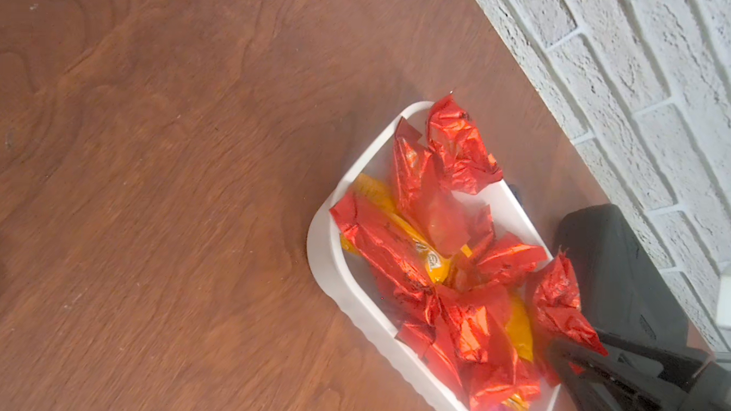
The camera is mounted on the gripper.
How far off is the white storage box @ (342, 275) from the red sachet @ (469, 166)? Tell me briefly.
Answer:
The distance separating the red sachet @ (469, 166) and the white storage box @ (342, 275) is roughly 128 millimeters.
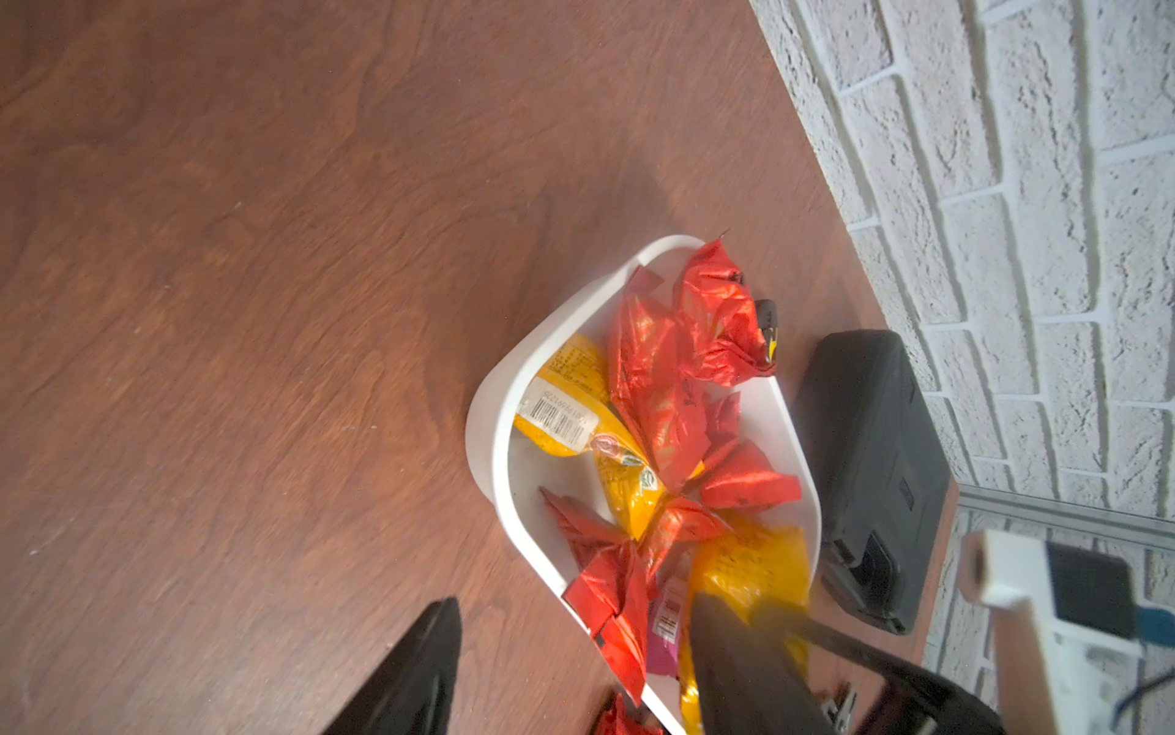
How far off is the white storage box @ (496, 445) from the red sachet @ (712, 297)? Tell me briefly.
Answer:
The distance separating the red sachet @ (712, 297) and the white storage box @ (496, 445) is roughly 113 millimeters.
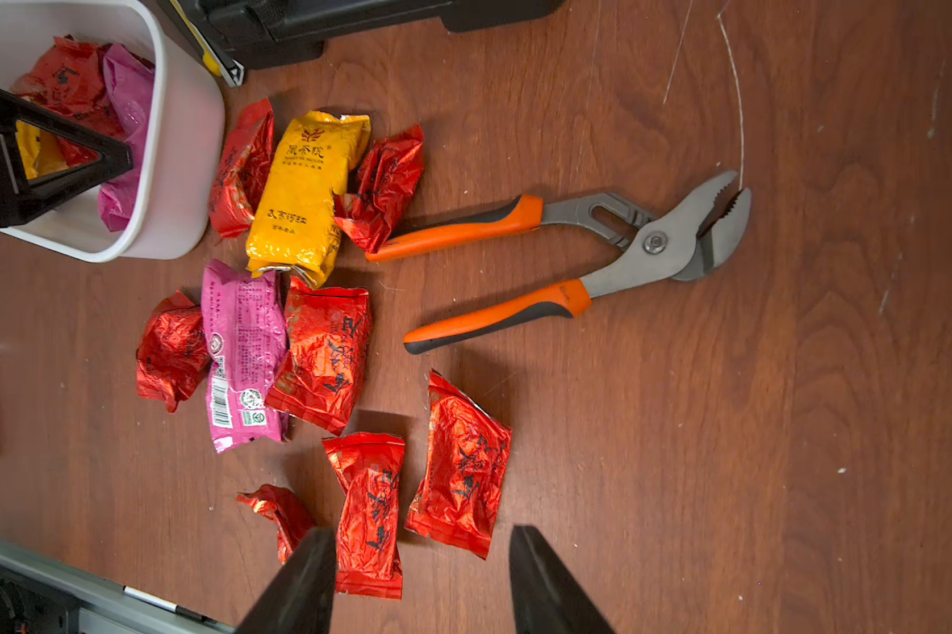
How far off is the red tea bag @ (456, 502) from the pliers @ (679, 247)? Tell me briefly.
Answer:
The distance separating the pliers @ (679, 247) and the red tea bag @ (456, 502) is roughly 176 millimeters.
